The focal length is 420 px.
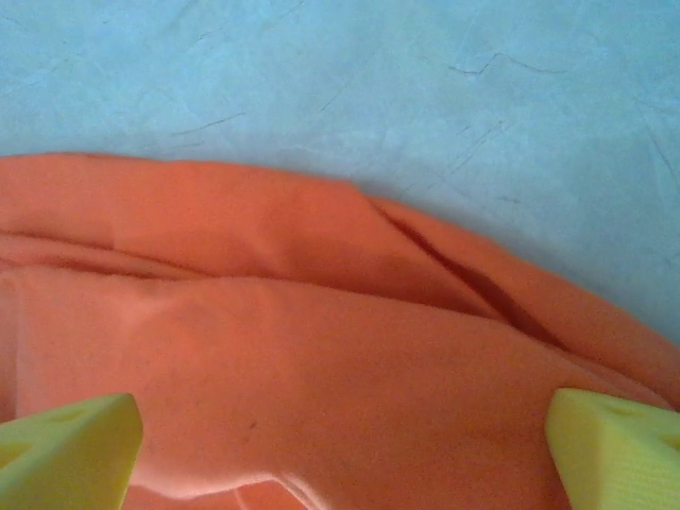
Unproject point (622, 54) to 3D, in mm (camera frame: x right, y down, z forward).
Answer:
(71, -50, 103)

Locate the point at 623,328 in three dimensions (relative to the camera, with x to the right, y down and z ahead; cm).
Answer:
(7.3, 1.8, 10.4)

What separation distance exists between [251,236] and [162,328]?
0.056 m

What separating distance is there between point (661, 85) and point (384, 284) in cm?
8.9

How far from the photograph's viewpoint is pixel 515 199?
0.121 meters

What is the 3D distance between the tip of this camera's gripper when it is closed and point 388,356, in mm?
29

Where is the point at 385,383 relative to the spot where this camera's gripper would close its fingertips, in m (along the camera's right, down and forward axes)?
(0.013, 0.000, 0.024)

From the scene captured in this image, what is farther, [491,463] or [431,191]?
[431,191]

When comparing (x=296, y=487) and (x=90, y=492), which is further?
(x=296, y=487)

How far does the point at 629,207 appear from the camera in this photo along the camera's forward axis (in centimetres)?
10.7

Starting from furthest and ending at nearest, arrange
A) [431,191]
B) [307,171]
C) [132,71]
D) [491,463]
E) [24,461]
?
[132,71]
[307,171]
[431,191]
[491,463]
[24,461]

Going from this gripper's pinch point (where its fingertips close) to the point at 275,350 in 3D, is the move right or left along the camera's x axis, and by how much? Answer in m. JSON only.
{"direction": "left", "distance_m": 0.021}

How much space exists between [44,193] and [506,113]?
9.90 inches

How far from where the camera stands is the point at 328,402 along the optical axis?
0.122m

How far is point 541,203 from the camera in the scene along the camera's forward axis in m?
0.118

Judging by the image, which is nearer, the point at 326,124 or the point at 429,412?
the point at 429,412

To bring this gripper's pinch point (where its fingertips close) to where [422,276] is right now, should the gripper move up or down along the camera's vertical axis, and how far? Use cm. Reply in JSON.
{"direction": "up", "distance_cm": 2.9}

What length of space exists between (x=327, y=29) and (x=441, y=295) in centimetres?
9.9

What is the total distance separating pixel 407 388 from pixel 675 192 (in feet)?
0.272

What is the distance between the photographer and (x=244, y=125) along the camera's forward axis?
0.172 meters

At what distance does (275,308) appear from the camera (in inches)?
5.51

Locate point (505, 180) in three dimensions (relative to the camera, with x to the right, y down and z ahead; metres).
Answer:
(0.050, -0.022, 0.122)

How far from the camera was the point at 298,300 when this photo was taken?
136 millimetres

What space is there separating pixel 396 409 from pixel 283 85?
0.121 metres

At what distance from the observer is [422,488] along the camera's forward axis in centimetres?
10.8

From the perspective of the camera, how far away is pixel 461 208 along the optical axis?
130 millimetres

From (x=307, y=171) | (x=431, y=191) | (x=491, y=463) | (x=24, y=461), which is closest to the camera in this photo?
(x=24, y=461)
